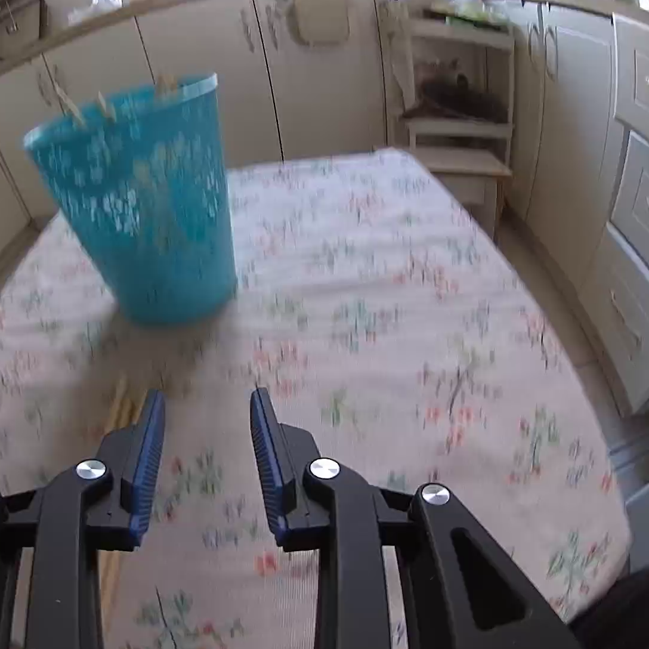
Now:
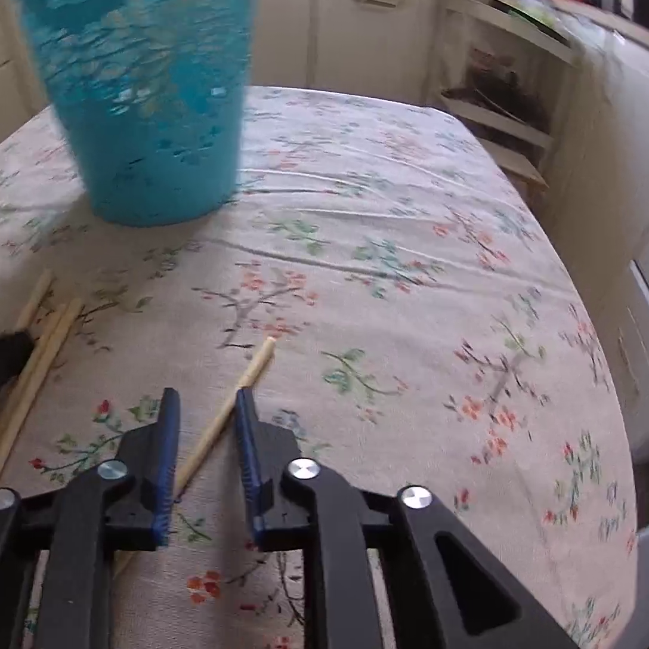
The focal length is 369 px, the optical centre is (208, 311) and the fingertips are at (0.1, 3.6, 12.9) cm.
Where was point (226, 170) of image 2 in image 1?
[226, 272]
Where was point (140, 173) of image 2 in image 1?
[162, 289]
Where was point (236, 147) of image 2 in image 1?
[230, 252]
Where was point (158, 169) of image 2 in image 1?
[175, 284]
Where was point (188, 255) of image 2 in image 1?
[210, 345]
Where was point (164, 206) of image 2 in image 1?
[184, 309]
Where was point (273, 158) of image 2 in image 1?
[260, 246]
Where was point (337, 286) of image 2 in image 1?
[323, 345]
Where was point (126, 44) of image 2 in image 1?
[136, 201]
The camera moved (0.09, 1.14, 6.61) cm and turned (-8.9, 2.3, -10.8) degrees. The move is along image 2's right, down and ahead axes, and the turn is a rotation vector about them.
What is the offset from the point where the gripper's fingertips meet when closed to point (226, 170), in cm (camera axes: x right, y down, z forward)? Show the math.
In image 1: (226, 272)
Lens distortion: too large to triangulate
Depth by eye ≈ 20.0 cm
Right of the camera ≈ 1.1 cm
Down from the camera ≈ -8.1 cm
From the fingertips = (right, down, depth) − fingertips = (1.1, -8.1, 20.0) − (0.1, 3.6, 12.9) = (1.0, -11.7, 7.1) cm
Between the fingers? no
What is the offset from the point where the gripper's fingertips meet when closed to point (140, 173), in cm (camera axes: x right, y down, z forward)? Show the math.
In image 1: (162, 289)
Lens distortion: too large to triangulate
Depth by eye ≈ 17.6 cm
Right of the camera ≈ -3.5 cm
Down from the camera ≈ -7.0 cm
From the fingertips = (right, down, depth) − fingertips = (-3.5, -7.0, 17.6) − (0.1, 3.6, 12.9) = (-3.6, -10.6, 4.7) cm
Between the fingers? no
